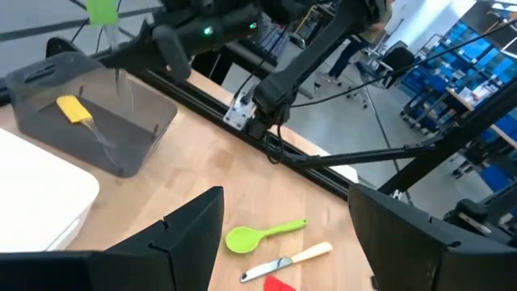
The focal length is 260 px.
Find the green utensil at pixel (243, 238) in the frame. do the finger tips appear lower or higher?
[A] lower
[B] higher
B

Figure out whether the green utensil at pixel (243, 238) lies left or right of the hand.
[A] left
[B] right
A

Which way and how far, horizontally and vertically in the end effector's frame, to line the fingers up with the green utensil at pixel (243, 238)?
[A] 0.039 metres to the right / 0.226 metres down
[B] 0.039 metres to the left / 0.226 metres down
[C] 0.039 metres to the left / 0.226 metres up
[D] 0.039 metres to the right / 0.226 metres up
B

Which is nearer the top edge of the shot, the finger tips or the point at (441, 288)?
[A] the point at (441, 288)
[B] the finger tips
B

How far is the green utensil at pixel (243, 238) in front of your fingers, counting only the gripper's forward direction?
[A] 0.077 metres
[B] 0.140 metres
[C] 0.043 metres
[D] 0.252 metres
D

